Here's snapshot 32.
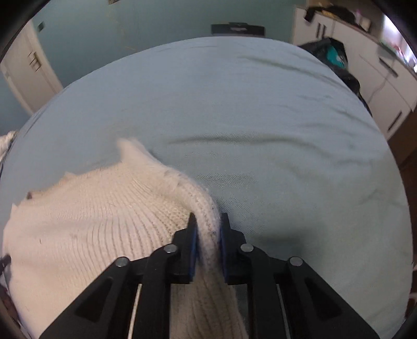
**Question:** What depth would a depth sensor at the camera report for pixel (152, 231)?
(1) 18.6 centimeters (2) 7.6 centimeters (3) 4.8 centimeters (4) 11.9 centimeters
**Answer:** 4

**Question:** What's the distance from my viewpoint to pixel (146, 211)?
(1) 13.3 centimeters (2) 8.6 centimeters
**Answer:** 1

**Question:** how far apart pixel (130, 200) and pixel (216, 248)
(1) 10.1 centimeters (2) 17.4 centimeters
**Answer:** 1

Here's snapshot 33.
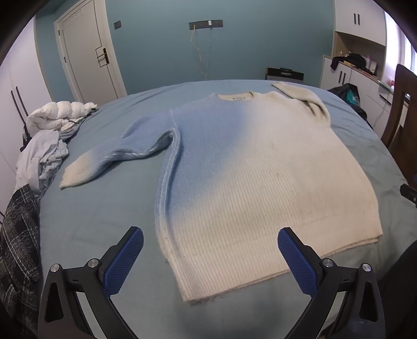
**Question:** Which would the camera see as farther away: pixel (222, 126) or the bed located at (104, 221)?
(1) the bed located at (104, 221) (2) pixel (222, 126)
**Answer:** 2

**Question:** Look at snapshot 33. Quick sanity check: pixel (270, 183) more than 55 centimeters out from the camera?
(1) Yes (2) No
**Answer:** 2

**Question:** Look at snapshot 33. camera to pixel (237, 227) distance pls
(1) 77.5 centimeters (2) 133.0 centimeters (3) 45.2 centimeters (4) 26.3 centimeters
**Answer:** 4

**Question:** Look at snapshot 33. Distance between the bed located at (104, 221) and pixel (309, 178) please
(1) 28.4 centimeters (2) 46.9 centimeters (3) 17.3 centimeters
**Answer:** 2

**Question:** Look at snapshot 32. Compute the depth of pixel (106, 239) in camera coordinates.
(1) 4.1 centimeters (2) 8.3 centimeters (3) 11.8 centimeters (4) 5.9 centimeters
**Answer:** 3

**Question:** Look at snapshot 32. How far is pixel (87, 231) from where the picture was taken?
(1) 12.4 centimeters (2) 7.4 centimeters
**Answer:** 1

